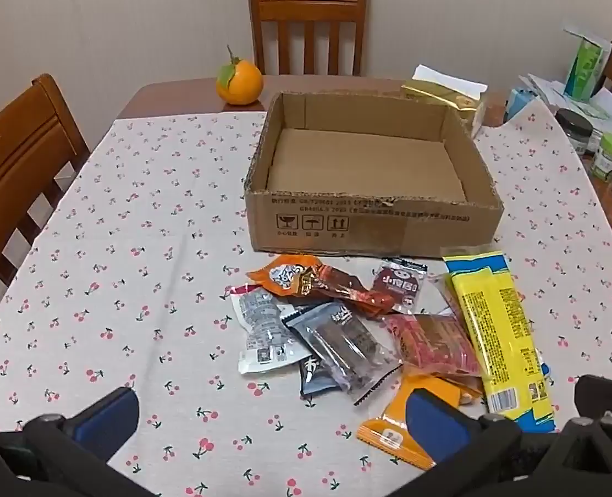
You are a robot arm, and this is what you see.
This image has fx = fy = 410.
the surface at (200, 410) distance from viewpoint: 11.8 in
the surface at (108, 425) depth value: 3.9 in
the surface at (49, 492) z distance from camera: 2.0 in
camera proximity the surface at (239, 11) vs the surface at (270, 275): the surface at (270, 275)
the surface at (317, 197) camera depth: 14.5 in
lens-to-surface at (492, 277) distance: 13.5 in
